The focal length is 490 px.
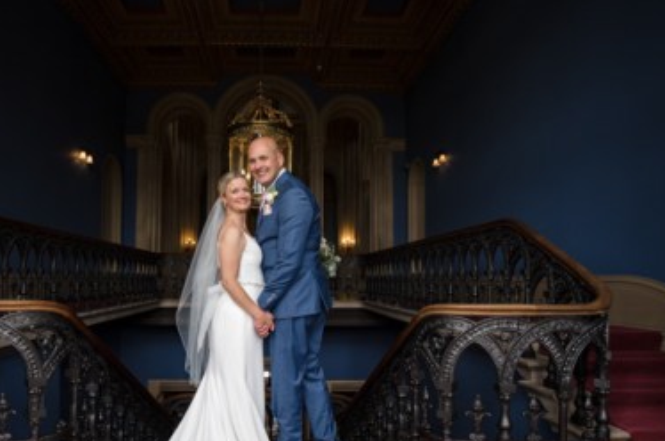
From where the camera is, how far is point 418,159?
41.9ft

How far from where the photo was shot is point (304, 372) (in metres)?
2.76

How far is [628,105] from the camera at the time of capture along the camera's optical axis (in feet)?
19.2

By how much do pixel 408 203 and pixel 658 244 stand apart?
8.09 metres

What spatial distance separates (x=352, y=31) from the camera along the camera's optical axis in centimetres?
1120

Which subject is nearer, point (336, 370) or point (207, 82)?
point (336, 370)

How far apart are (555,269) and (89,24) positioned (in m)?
9.75

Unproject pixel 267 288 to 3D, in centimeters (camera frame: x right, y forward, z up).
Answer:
(-36, 263, -38)

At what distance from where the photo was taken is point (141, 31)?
1060 cm

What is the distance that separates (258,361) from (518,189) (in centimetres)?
627

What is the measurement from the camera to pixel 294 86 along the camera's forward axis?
13.3 m

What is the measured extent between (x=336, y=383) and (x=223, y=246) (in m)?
8.93

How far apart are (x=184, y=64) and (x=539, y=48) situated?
8.34m

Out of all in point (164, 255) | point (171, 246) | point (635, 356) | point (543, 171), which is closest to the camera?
point (635, 356)

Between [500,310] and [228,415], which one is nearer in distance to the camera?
[228,415]

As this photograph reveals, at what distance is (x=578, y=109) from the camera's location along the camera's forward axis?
6.65 meters

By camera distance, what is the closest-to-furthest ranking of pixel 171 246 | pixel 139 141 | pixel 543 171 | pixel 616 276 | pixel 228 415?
1. pixel 228 415
2. pixel 616 276
3. pixel 543 171
4. pixel 139 141
5. pixel 171 246

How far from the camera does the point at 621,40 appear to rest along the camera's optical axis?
606cm

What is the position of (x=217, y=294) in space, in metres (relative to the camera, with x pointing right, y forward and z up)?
(-0.66, 2.70, -0.42)

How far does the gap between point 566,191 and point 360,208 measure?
31.0 ft

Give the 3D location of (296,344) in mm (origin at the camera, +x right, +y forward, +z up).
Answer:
(-216, 2728, -709)

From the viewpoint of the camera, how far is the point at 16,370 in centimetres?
618

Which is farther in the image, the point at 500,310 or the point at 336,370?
the point at 336,370
